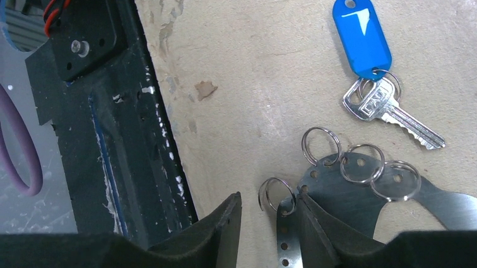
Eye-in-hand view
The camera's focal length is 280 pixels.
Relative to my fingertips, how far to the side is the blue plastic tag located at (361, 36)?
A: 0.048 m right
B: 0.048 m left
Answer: A: 0.048 m right
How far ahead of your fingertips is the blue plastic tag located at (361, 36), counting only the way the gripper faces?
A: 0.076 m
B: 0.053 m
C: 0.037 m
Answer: B: 0.053 m
